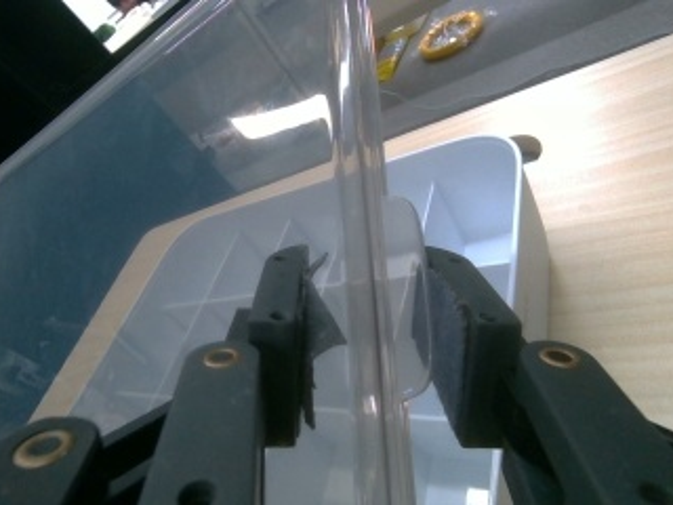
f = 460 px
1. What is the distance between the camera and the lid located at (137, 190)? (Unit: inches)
9.0 in
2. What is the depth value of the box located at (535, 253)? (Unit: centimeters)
23.8 cm
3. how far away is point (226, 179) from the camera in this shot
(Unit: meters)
0.207 m
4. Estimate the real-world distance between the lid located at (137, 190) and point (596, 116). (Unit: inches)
12.1 in
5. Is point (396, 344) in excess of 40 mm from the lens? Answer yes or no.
Yes
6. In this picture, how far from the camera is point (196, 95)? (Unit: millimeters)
214 mm
